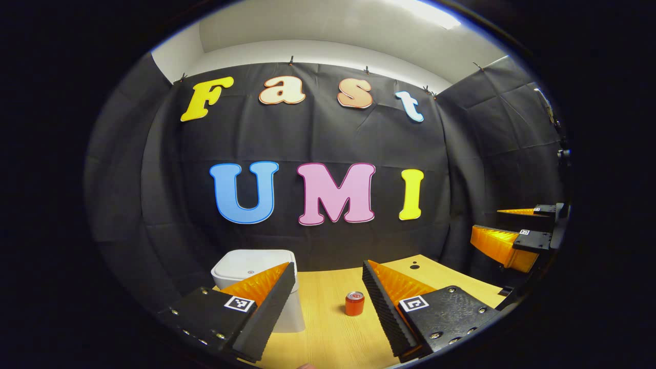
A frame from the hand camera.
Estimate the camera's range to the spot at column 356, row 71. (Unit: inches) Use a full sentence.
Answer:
From where the picture was taken, the spot at column 356, row 71 is about 30.6 inches away.
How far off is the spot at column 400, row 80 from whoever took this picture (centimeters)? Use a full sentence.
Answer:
The spot at column 400, row 80 lies at roughly 81.1 centimeters from the camera.
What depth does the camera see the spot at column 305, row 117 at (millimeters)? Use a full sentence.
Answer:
From the lens, the spot at column 305, row 117 is about 713 millimeters away.
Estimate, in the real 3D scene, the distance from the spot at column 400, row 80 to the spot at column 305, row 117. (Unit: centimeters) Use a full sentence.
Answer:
The distance separating the spot at column 400, row 80 and the spot at column 305, row 117 is roughly 77.1 centimeters.
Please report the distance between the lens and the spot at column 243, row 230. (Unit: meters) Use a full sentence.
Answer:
The camera is separated from the spot at column 243, row 230 by 0.666 meters.
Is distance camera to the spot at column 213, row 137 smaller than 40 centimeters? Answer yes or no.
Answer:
No
